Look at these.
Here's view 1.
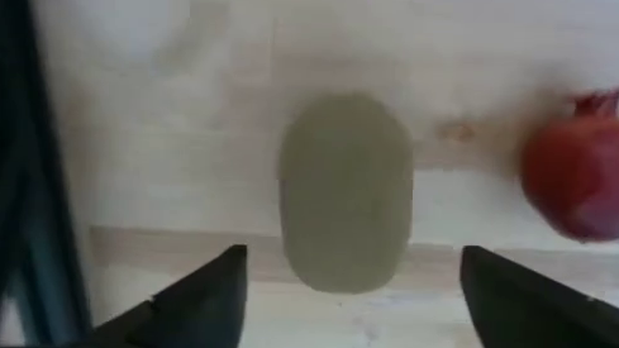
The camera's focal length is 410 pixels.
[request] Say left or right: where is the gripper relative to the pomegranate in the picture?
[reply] Left.
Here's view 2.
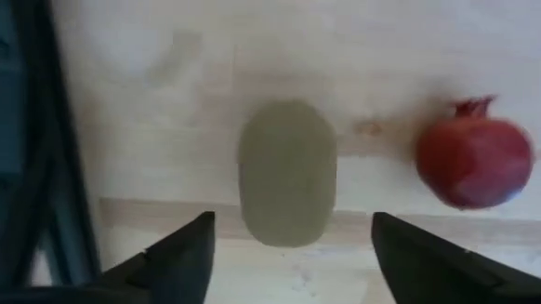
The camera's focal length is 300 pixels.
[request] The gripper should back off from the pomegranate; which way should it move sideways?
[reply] Left.
